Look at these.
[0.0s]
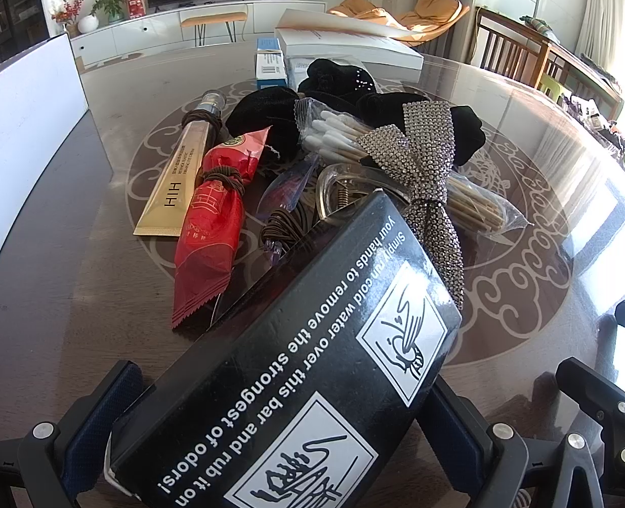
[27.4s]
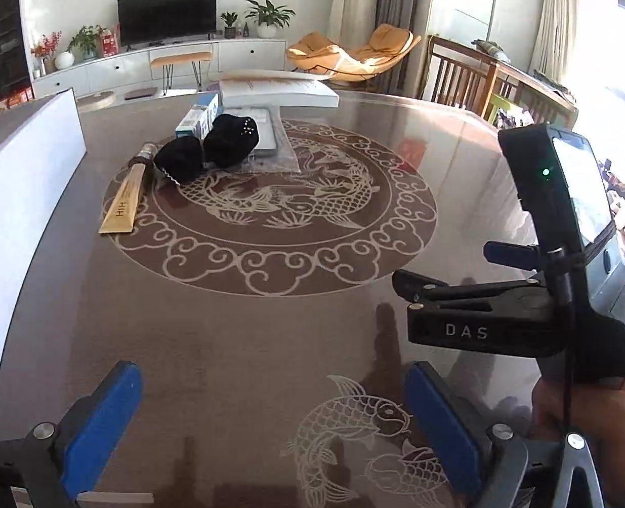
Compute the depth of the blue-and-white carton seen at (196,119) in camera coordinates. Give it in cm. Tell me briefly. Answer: Looks like 32.4 cm.
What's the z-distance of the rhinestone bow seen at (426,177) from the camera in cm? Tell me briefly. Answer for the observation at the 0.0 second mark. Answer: 10.9 cm, roughly.
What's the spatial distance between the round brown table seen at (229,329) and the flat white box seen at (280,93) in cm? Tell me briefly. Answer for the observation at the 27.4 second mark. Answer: Roughly 43.6 cm in a straight line.
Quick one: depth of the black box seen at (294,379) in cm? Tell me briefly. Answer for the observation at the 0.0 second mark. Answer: 6.1 cm, roughly.
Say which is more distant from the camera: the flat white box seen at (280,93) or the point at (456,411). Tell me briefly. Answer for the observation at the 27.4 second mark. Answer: The flat white box seen at (280,93), by depth.
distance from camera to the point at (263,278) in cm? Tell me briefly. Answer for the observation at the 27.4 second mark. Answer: The depth is 22.2 cm.
